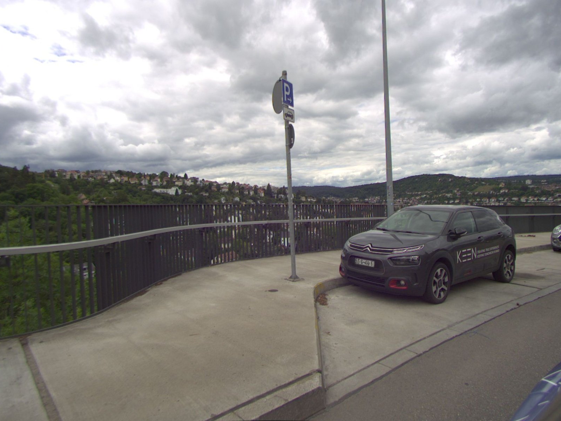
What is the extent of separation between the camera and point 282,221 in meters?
8.96

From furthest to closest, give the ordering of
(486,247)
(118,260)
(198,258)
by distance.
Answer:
(198,258) > (486,247) > (118,260)

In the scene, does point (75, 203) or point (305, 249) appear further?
point (305, 249)

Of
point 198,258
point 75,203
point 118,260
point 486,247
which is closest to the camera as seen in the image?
point 75,203

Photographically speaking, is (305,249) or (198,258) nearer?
(198,258)

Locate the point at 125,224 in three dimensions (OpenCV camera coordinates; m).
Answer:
(-2.22, 0.20, 4.93)

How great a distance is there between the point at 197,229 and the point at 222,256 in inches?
38.7

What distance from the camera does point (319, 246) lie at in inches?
388

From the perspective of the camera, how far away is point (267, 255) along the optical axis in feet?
28.8

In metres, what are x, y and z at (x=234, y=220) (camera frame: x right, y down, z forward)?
(-1.07, 0.23, 8.03)

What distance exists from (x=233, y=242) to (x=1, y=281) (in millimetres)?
5305

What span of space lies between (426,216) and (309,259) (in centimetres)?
268

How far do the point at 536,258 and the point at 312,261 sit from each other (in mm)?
6860

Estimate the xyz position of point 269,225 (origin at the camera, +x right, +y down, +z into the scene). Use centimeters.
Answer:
(-27, 35, 870)

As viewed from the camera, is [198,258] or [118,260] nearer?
[118,260]

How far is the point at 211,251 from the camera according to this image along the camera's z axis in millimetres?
7576

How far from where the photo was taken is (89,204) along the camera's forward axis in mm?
4128

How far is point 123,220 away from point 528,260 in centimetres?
1018

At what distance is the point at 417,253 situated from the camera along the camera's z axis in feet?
17.5

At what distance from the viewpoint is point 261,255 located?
869cm

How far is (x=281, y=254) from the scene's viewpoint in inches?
358

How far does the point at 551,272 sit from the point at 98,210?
9446 millimetres

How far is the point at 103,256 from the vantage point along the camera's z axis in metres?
4.36
